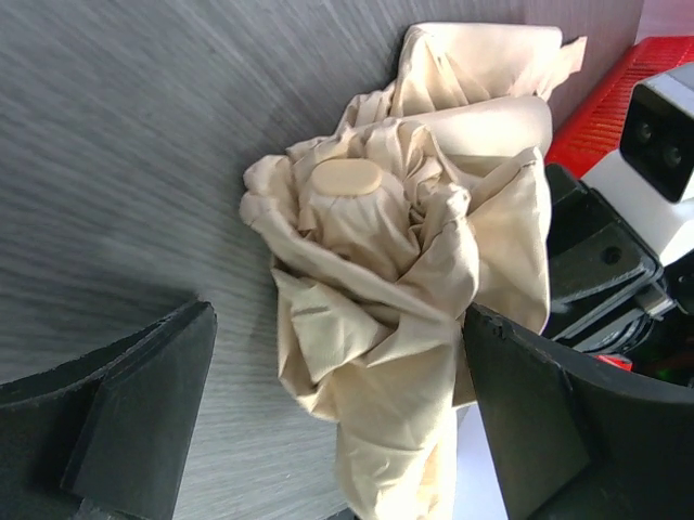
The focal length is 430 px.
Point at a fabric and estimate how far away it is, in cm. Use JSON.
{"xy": [380, 271], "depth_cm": 14.4}
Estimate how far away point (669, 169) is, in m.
0.175
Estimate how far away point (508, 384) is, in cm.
11.0
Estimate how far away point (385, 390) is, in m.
0.149
